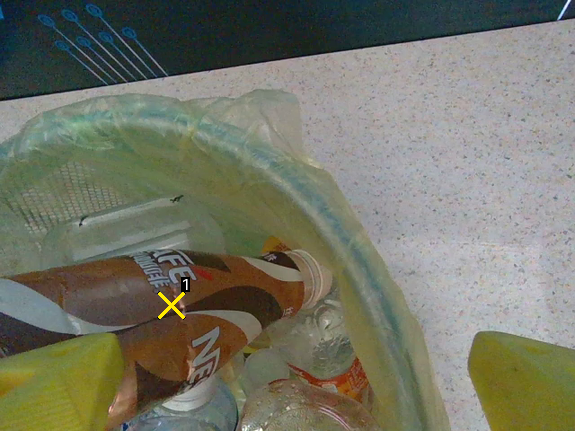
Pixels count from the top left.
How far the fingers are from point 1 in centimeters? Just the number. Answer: 5
